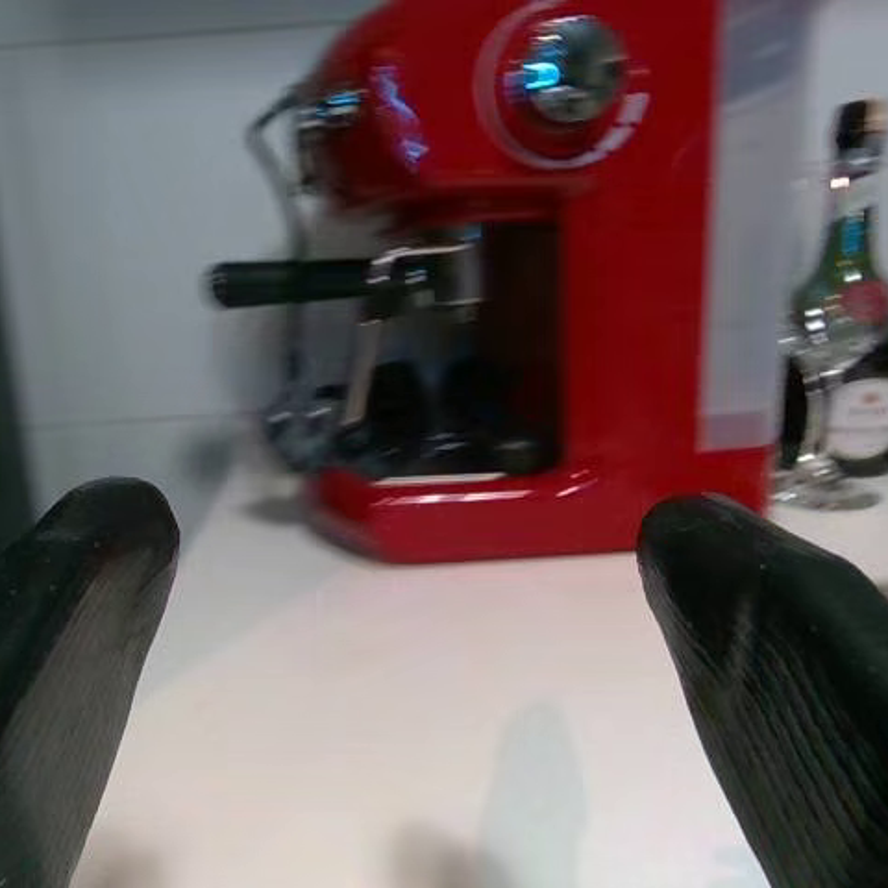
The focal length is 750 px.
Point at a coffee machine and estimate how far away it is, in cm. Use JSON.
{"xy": [574, 165], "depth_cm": 34.6}
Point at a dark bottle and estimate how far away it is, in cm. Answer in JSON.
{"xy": [870, 411], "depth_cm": 47.1}
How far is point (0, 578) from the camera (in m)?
0.071
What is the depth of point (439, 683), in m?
0.273
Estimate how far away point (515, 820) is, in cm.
20.3
